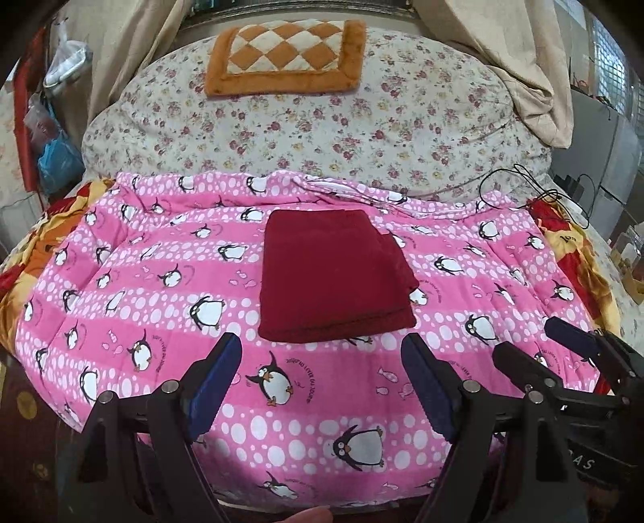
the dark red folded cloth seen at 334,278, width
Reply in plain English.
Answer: Around 21.3 cm, I'd say.
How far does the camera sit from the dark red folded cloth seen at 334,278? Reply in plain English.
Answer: I'd say 31.6 cm.
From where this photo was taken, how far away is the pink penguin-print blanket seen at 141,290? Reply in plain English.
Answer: The depth is 32.0 cm.
